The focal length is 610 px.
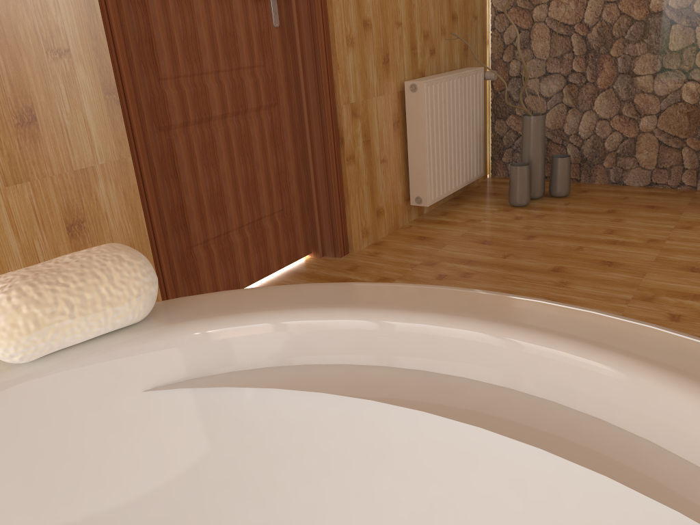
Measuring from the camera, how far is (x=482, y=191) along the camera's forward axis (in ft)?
11.7

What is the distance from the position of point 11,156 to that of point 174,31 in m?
0.76

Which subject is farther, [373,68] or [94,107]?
[373,68]

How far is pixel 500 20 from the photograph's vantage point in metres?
3.48

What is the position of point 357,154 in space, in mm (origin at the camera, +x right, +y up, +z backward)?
(31, 474, -2655)

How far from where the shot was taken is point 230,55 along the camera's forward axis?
2196 mm

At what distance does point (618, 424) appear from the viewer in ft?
1.52

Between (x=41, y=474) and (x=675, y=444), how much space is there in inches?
20.6

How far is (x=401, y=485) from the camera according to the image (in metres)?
0.60

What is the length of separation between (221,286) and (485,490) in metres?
1.86

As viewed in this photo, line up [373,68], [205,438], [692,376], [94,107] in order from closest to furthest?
1. [692,376]
2. [205,438]
3. [94,107]
4. [373,68]

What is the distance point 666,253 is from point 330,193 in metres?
1.39

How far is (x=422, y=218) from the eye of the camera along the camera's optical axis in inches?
125

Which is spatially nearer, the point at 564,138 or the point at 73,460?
the point at 73,460

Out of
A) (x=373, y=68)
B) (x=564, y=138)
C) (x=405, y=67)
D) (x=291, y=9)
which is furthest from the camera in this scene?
(x=564, y=138)

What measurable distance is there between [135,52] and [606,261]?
1.89 m

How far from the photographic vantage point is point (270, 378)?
0.58m

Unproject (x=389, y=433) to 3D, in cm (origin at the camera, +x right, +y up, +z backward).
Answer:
(4, -17, -59)

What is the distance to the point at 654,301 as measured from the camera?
2060mm

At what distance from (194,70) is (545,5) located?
2.16 meters

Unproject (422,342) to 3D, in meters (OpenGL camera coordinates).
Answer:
(0.07, -0.07, -0.56)

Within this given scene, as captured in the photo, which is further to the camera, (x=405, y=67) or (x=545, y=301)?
(x=405, y=67)

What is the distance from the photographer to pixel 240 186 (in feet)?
7.65
